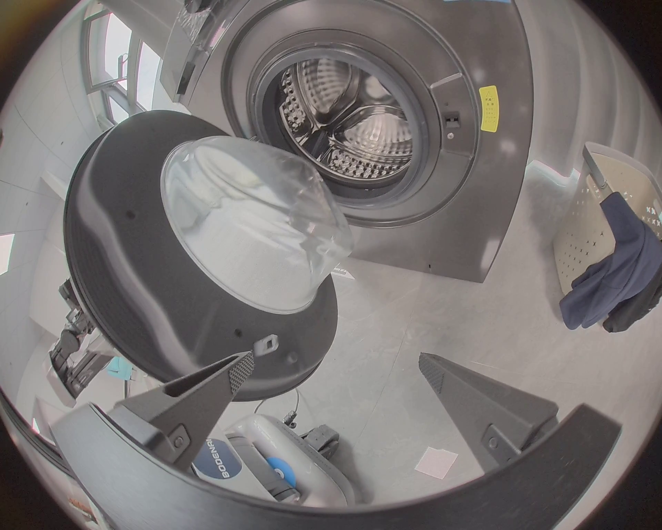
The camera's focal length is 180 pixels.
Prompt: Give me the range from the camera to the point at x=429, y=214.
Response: roughly 31.5 centimetres

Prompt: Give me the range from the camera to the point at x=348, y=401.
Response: roughly 47.7 centimetres

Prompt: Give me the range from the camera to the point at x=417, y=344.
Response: roughly 46.7 centimetres

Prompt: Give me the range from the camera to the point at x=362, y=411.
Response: roughly 44.2 centimetres

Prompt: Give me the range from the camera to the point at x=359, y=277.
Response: roughly 67.9 centimetres

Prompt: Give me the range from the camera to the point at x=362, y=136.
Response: roughly 51.4 centimetres

